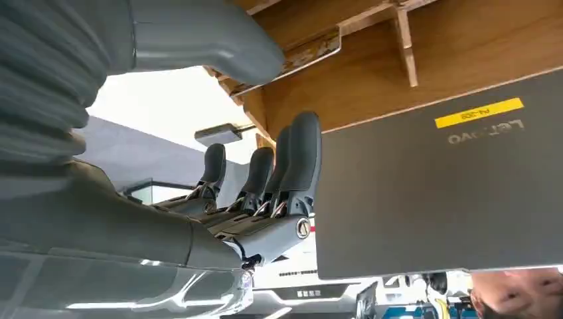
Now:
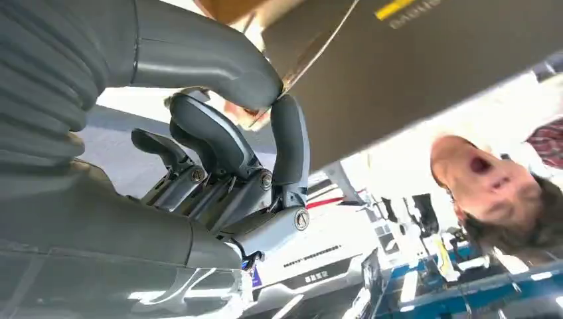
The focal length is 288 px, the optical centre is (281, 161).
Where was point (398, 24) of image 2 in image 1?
[458, 140]
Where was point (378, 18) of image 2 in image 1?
[437, 127]
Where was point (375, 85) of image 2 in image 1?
[416, 203]
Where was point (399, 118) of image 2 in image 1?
[434, 255]
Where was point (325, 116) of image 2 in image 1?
[354, 217]
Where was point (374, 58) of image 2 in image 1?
[422, 170]
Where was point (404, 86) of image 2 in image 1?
[449, 218]
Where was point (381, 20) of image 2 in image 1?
[439, 128]
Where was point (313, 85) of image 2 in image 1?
[349, 175]
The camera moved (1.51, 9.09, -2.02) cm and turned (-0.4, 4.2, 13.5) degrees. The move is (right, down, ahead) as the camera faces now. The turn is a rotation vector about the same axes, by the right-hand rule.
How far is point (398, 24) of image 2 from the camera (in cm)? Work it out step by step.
Same point in image 1: (458, 140)
Lens distortion: small
Without the rotation = (458, 140) rotated by (0.4, -4.2, -13.5) degrees = (421, 102)
Parallax in y = 102 - 24 = 78 px
Pixels from centre = 102 - 161 = -59 px
Depth = (focal length * move down - pixels from centre * move ahead) / parallax = (288 * 9.09 - (-59) * (-2.02)) / 78 = (2617.92 - 119.18) / 78 = 2498.74 / 78 = 32.0 cm
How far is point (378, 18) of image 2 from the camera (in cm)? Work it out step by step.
Same point in image 1: (437, 127)
Lens distortion: small
Without the rotation = (437, 127) rotated by (0.4, -4.2, -13.5) degrees = (399, 94)
Parallax in y = 94 - 18 = 76 px
Pixels from centre = 94 - 161 = -67 px
Depth = (focal length * move down - pixels from centre * move ahead) / parallax = (288 * 9.09 - (-67) * (-2.02)) / 76 = (2617.92 - 135.34) / 76 = 2482.58 / 76 = 32.7 cm
